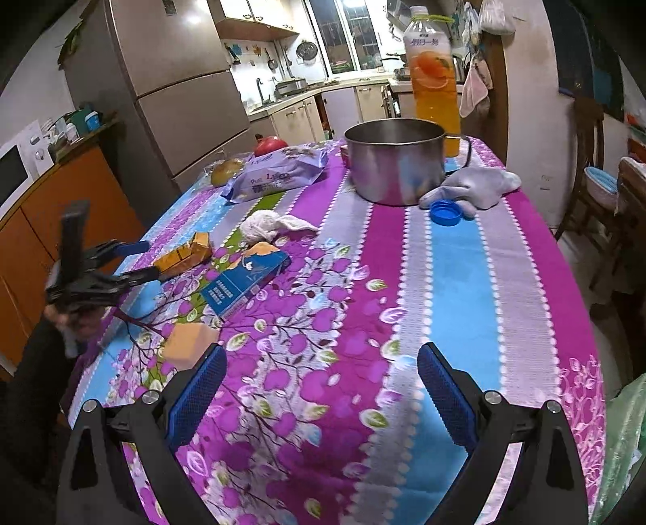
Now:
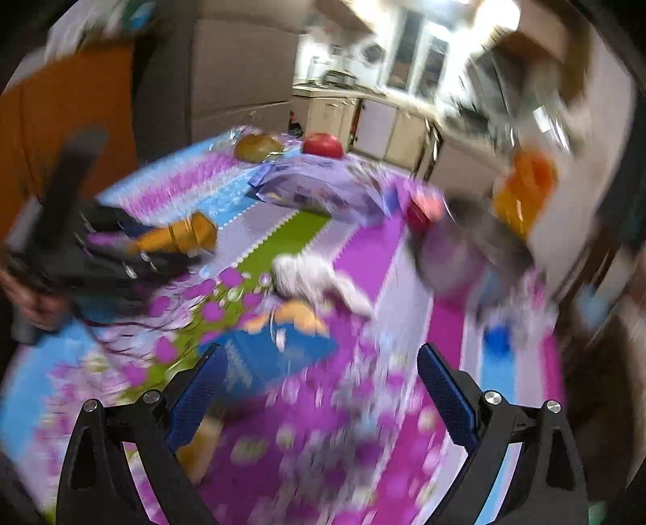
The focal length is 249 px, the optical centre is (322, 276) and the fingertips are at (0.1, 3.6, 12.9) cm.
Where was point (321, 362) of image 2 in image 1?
[281, 271]
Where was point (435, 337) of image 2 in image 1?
[375, 229]
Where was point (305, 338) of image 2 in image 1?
[264, 257]
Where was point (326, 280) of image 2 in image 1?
[271, 220]
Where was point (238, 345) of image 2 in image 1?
[224, 278]
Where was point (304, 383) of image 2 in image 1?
[270, 286]
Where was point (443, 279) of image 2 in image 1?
[372, 190]
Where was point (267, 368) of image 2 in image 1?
[242, 282]
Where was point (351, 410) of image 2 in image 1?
[306, 292]
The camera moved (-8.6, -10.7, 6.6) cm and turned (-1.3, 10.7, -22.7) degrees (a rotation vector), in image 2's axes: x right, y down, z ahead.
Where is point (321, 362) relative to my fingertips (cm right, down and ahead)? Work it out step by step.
Match in image 1: (281, 271)
Lens distortion: small
Without the rotation = (281, 271) rotated by (1.3, -10.7, 22.7) degrees = (239, 239)
Disparity in y = 239 - 362 = -123 px
Pixels from centre = 239 - 276 = -37 px
Depth = (focal length * move down - pixels from centre * move ahead) / disparity = (249 * (-10.7) - (-37) * 6.6) / (-123) = (-2664.3 - (-244.2)) / (-123) = -2420.1 / (-123) = 19.7 cm
Right of the camera ~ 0.0 cm
Down from the camera ~ 7.2 cm
Offset = (right, down, depth) - fingertips = (0.0, 7.2, 19.7) - (0.1, 3.6, 12.9) = (-0.1, 3.6, 6.8) cm
Between the fingers? no
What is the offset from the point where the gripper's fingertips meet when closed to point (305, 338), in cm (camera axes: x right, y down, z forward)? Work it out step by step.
Match in image 1: (264, 257)
Lens distortion: small
Without the rotation = (264, 257) rotated by (1.3, -10.7, 22.7) degrees = (227, 218)
Disparity in y = 218 - 338 = -120 px
Pixels from centre = 218 - 276 = -58 px
Depth = (focal length * move down - pixels from centre * move ahead) / disparity = (249 * (-10.7) - (-58) * 6.6) / (-120) = (-2664.3 - (-382.8)) / (-120) = -2281.5 / (-120) = 19.0 cm
Right of the camera ~ -1.3 cm
Down from the camera ~ 4.9 cm
Offset = (right, down, depth) - fingertips = (-1.3, 4.9, 19.0) - (0.1, 3.6, 12.9) = (-1.4, 1.3, 6.1) cm
Between the fingers? no
